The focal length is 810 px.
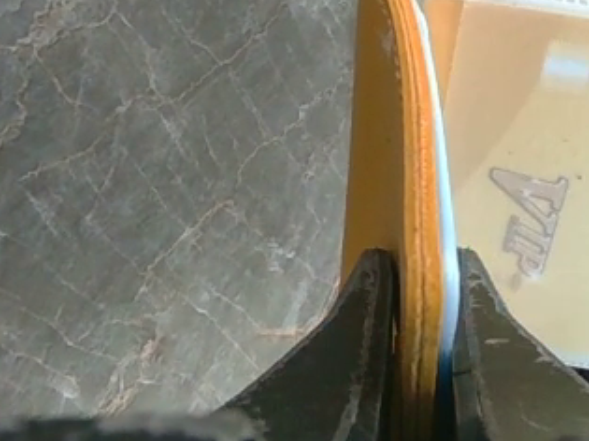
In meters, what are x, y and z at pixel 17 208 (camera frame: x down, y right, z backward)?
(-0.003, -0.065, -0.207)

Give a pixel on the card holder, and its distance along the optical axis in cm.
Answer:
[399, 128], 11.2 cm

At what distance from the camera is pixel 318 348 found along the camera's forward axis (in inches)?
3.89

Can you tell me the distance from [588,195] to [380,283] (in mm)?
58

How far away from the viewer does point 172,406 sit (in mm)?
234

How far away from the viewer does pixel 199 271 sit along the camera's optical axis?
24.5 centimetres

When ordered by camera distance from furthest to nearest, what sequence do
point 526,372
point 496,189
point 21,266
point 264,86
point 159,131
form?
point 264,86, point 159,131, point 21,266, point 496,189, point 526,372

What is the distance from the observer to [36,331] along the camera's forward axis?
0.681 feet

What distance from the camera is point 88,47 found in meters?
0.23

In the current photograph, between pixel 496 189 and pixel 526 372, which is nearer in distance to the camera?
pixel 526 372

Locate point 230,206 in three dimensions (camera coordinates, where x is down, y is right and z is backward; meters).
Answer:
(-0.005, -0.018, -0.257)

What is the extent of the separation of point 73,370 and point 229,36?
0.11 m

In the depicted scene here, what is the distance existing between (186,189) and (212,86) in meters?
0.04

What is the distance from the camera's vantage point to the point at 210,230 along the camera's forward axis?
25.0cm

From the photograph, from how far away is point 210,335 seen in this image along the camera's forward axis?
246 mm

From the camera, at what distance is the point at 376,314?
0.11m

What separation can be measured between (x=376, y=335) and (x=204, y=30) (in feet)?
0.58

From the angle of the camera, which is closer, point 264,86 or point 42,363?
point 42,363
